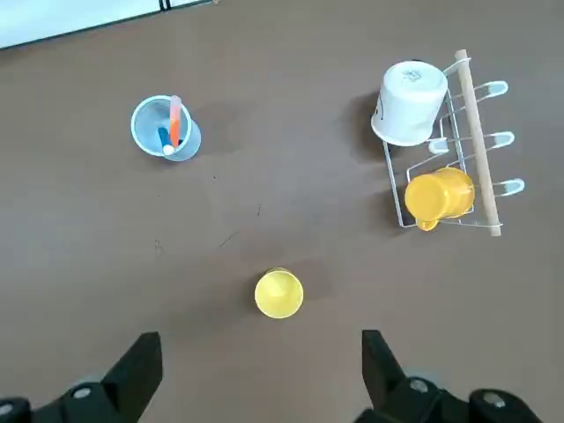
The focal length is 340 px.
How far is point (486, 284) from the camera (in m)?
0.625
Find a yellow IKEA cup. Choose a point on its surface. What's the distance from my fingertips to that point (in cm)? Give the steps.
Where the fingertips would meet: pixel (264, 332), depth ≈ 15.6 cm
Yellow IKEA cup: pixel (441, 194), depth ≈ 45.0 cm
Ahead = object depth - fingertip depth = 45.0 - 15.6 = 29.4 cm
Right of the fingertips ≈ 21.9 cm
Down from the fingertips ≈ -7.9 cm
Total distance = √(ahead² + right² + down²) = √(29.4² + 21.9² + (-7.9)²) = 37.5 cm
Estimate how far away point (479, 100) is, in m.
0.482
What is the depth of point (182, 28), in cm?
59.9
